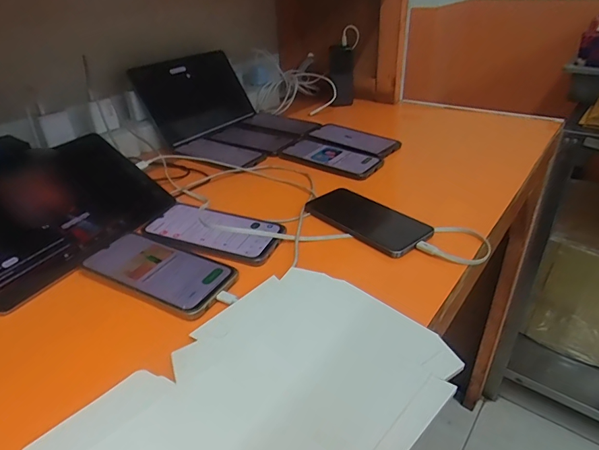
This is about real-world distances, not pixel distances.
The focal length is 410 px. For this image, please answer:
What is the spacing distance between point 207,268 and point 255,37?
78.3 cm

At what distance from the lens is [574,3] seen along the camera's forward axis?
44.46 inches

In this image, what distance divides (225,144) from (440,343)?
0.545 m

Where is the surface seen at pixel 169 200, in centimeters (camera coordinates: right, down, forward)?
(-18.3, -3.4, 57.2)

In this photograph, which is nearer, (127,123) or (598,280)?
(127,123)

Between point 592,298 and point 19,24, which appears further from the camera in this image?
point 592,298

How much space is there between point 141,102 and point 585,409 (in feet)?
4.070

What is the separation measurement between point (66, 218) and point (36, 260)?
0.207 ft

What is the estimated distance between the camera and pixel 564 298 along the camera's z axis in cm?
107.5

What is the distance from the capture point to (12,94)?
66.8 centimetres

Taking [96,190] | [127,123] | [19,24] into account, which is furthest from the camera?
[127,123]

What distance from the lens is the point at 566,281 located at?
1.048 metres

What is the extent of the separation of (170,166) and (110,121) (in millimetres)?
150

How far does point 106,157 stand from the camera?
56.1 centimetres

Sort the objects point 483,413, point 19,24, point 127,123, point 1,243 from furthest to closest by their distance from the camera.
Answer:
point 483,413 → point 127,123 → point 19,24 → point 1,243

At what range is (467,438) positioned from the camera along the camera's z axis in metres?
1.104

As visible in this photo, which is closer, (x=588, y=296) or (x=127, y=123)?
(x=127, y=123)

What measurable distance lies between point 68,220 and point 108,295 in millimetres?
129

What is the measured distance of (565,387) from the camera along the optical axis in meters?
1.157

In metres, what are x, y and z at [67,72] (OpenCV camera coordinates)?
(-0.394, -0.258, 0.690)

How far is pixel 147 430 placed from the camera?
11.57 inches

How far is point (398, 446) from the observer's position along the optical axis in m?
0.282

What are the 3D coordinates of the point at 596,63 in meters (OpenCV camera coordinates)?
(0.594, -0.324, 0.825)
